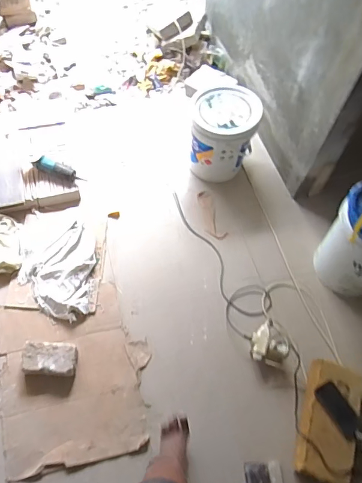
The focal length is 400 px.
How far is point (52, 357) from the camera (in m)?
1.46
